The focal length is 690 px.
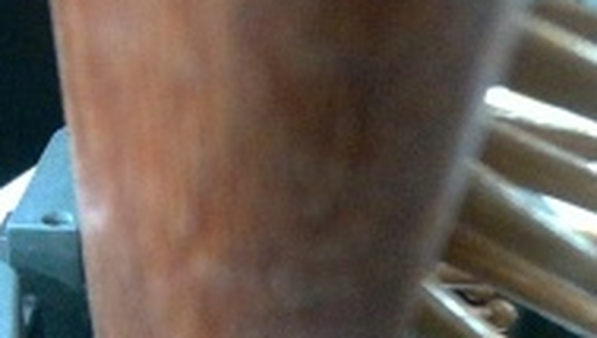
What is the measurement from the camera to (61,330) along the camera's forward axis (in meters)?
0.082

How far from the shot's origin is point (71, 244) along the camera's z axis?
0.080 m

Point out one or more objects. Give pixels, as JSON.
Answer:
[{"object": "wooden brush", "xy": [266, 169]}]

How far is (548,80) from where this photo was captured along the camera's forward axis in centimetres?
5.2

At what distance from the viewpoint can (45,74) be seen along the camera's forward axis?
1.194m
